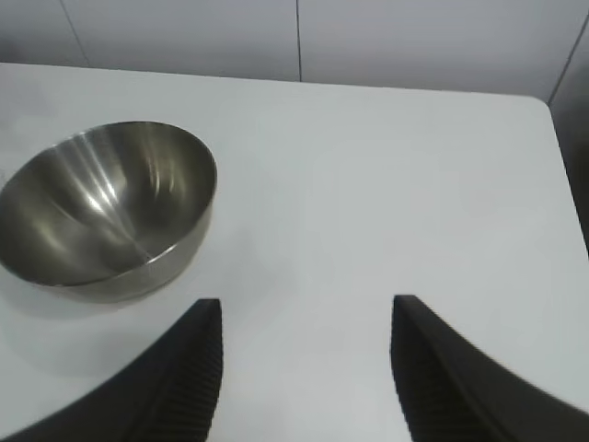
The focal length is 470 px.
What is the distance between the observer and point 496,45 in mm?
648

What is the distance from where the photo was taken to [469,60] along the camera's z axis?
26.25 inches

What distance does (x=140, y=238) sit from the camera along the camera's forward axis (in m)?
0.514

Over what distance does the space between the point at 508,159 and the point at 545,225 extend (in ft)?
0.364

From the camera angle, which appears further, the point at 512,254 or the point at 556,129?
the point at 556,129

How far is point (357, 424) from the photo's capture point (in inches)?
14.62

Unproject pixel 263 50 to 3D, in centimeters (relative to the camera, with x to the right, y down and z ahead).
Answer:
(-5.0, -23.6, 69.6)

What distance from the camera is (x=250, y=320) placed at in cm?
43.9

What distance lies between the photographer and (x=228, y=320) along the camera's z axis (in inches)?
17.30

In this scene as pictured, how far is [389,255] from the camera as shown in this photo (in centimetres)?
48.9

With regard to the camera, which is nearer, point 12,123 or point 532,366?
point 532,366

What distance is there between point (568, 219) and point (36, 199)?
55.8 cm

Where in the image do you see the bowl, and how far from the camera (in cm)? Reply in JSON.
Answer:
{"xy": [101, 203], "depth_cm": 52.5}

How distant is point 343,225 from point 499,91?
35.8 centimetres

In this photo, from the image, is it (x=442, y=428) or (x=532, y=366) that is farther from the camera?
(x=532, y=366)

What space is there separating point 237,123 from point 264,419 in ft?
1.328

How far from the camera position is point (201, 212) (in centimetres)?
49.9

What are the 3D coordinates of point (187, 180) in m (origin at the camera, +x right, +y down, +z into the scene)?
(-0.121, -0.033, 0.519)
